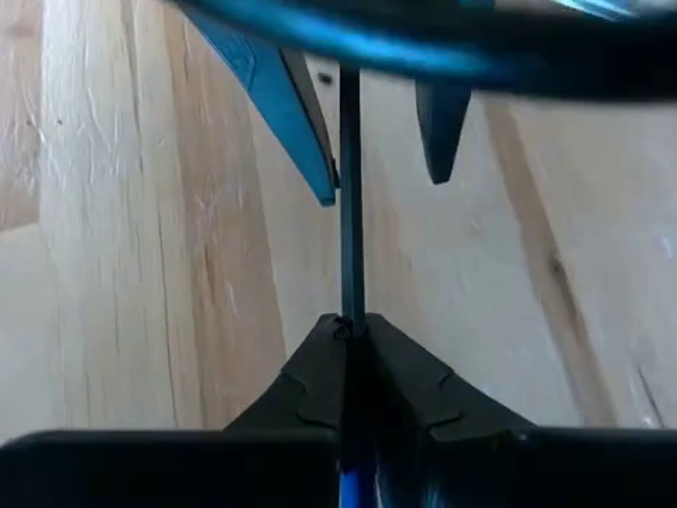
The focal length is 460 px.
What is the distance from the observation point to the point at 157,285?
0.504ft

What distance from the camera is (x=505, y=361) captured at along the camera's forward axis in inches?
5.21

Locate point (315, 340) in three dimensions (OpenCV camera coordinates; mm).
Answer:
(-5, 17, 89)

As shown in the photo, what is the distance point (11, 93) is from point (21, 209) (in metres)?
0.058

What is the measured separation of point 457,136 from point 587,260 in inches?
2.40

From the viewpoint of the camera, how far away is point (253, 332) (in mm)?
145

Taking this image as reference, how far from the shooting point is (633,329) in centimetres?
13.0

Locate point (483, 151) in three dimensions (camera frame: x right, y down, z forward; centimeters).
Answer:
(4.7, -3.3, 15.2)

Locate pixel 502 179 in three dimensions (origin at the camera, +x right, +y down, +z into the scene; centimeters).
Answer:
(5.2, -2.4, 14.8)

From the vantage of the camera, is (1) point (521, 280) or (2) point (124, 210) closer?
(1) point (521, 280)

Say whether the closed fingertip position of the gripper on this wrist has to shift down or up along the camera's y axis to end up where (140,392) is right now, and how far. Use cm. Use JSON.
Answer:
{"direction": "down", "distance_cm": 2.5}

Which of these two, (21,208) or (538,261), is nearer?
(538,261)

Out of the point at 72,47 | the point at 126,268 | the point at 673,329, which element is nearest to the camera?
the point at 673,329

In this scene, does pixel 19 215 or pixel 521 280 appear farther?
pixel 19 215

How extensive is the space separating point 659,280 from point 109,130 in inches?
7.67

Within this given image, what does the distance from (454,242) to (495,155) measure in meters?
0.032

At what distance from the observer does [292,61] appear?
0.329 feet

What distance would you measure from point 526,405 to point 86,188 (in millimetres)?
168

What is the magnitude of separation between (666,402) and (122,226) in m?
0.177

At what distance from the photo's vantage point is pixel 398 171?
0.154 metres

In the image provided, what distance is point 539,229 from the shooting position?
14.2 centimetres

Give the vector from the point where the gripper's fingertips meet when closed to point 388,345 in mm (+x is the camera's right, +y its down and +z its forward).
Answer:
(5, -3, -23)

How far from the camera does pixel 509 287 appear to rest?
13.8 cm

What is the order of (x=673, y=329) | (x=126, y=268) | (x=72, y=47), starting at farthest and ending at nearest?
(x=72, y=47)
(x=126, y=268)
(x=673, y=329)

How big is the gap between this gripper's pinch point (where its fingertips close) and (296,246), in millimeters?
51

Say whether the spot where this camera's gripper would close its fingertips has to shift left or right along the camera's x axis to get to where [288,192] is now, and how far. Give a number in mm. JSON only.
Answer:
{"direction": "left", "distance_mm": 22}

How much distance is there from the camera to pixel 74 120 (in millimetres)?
180
